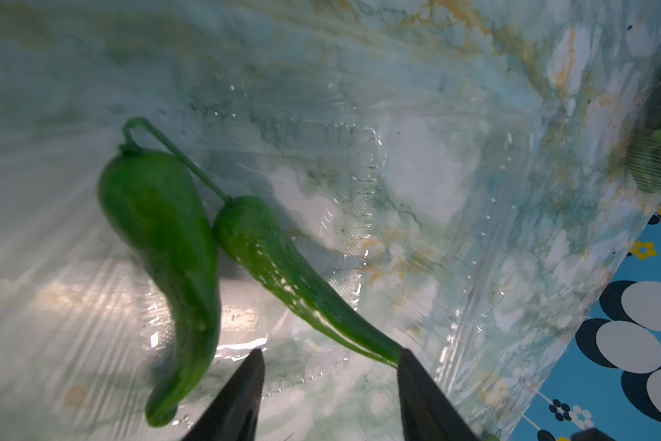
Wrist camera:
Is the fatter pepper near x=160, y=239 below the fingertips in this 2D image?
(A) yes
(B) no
(B) no
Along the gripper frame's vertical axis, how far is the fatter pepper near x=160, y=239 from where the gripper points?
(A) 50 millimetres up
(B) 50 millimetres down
(A) 50 millimetres up
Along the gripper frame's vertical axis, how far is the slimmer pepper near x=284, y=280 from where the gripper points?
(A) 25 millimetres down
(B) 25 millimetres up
(B) 25 millimetres up
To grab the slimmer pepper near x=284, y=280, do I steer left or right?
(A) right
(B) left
(B) left
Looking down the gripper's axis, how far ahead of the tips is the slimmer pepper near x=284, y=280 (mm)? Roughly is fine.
14 millimetres
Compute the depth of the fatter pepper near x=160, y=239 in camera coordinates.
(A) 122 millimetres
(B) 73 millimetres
(B) 73 millimetres
